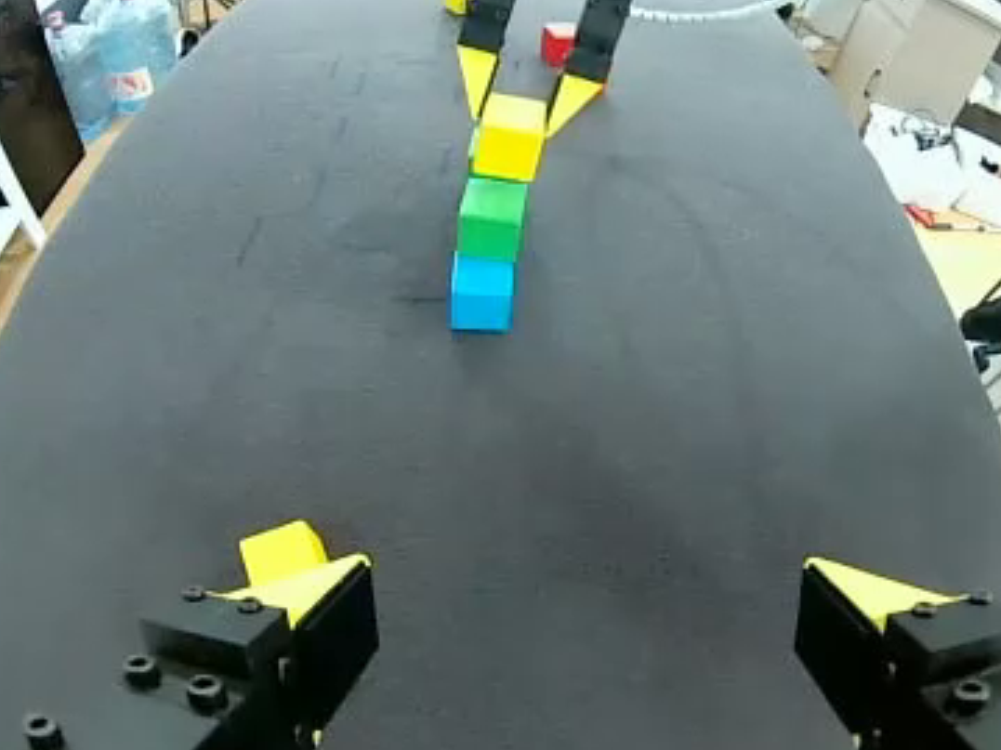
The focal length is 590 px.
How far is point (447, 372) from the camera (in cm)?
29.3
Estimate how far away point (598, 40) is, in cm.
25.6
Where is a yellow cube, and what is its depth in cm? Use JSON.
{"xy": [511, 132], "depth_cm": 26.2}
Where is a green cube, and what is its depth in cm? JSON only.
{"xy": [492, 213], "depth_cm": 27.7}
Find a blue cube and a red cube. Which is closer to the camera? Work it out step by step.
Blue cube: pixel (480, 282), depth ≈ 28.9 cm
Red cube: pixel (547, 46), depth ≈ 47.9 cm
Comparison: 28.9 < 47.9
Closer: blue cube
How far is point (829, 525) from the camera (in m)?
0.276
